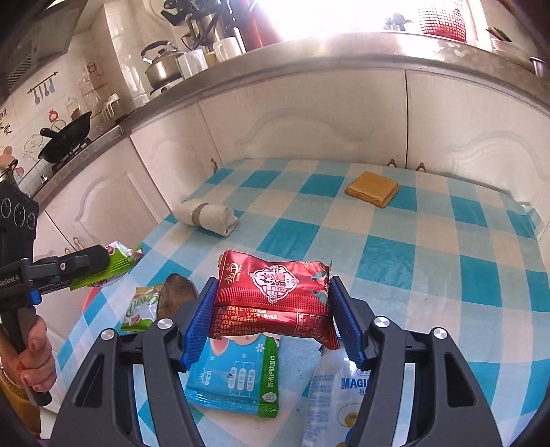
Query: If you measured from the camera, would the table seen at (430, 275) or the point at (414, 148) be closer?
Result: Looks like the table seen at (430, 275).
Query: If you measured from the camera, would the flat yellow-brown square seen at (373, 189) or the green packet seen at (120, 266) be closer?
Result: Looks like the green packet.
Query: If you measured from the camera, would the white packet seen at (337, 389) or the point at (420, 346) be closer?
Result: Looks like the point at (420, 346).
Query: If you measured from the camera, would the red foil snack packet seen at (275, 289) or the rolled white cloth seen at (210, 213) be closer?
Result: Looks like the red foil snack packet.
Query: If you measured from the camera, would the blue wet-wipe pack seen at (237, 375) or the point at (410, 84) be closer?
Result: Looks like the blue wet-wipe pack seen at (237, 375).
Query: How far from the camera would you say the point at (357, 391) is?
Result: The camera is 83 mm from the point at (357, 391).
